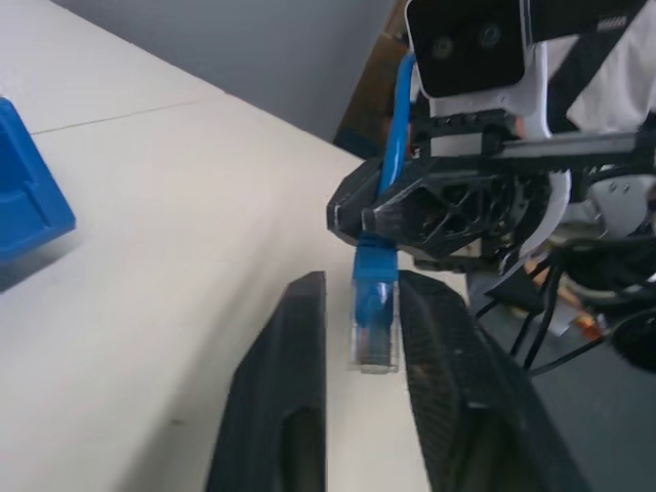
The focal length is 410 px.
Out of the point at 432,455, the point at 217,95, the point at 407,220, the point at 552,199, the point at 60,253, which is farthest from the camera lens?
the point at 217,95

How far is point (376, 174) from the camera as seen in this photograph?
0.129 metres

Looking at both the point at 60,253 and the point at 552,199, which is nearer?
the point at 552,199

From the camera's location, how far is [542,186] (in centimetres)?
15.6

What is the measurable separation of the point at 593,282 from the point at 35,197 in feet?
1.125

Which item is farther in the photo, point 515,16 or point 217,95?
point 217,95

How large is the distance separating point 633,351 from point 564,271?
6.9cm

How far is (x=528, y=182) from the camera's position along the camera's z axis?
0.154m

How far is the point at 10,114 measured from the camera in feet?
0.600

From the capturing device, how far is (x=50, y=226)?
19.6cm

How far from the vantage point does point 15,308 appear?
0.613 feet

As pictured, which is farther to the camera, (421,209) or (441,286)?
(421,209)

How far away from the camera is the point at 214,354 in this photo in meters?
0.213

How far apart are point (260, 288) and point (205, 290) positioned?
3.9 cm

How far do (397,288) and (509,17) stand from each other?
0.101 meters

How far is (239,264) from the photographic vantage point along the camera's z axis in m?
0.282

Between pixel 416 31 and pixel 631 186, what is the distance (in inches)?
7.45

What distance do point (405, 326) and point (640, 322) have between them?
270mm

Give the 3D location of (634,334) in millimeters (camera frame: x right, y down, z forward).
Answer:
(210, 60, 273)

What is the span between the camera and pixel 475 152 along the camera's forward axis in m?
0.145

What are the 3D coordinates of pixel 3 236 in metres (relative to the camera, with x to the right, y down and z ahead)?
(-0.142, -0.005, 0.174)

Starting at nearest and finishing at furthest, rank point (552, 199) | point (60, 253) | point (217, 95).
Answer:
point (552, 199), point (60, 253), point (217, 95)

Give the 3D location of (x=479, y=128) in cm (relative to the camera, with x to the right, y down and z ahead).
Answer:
(5.4, -4.3, 14.5)
